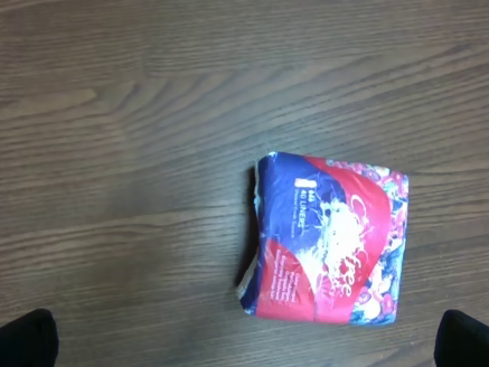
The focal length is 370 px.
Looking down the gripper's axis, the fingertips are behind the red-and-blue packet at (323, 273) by 6.2 inches.
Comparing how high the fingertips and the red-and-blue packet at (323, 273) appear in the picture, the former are lower.
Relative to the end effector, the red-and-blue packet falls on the right.
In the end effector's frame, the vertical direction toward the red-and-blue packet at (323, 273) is down.
